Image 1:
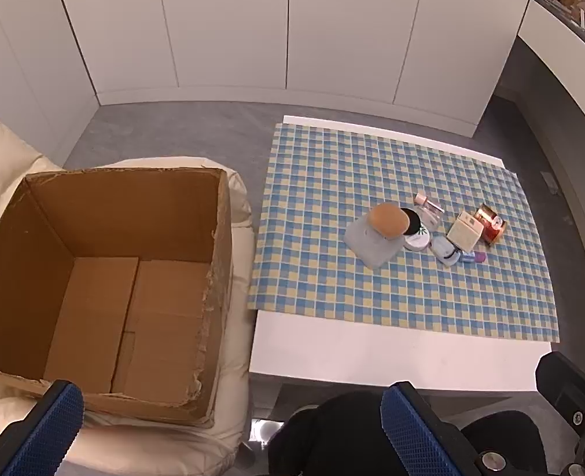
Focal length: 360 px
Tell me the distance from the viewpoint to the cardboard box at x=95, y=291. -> around 0.519 m
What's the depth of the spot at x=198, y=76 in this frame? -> around 1.378 m
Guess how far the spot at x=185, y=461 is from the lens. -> around 0.324 m
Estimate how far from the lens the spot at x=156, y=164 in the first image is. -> around 0.540 m
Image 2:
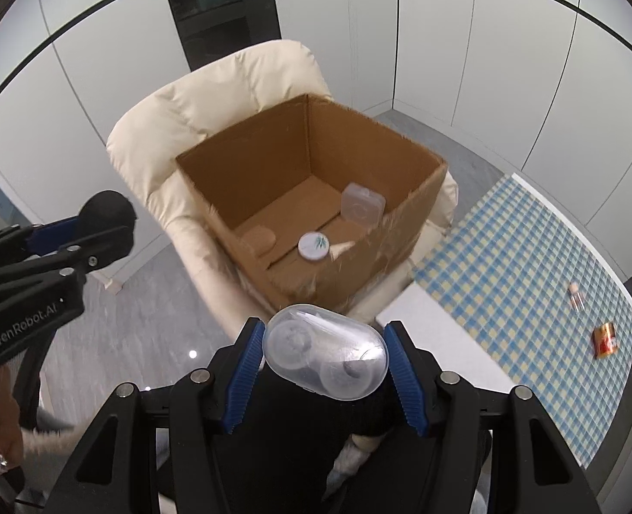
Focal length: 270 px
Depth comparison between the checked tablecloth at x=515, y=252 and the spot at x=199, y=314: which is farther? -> the spot at x=199, y=314
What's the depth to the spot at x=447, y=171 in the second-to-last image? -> around 0.702 m
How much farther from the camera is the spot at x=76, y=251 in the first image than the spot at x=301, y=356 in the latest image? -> 0.418 m
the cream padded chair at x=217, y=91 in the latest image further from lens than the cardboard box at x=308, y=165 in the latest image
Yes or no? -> no
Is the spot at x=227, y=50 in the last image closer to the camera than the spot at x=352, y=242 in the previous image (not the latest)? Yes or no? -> no
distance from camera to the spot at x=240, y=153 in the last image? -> around 0.429 m
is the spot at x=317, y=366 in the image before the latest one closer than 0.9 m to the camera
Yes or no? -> yes
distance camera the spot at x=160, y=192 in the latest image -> around 0.433 m
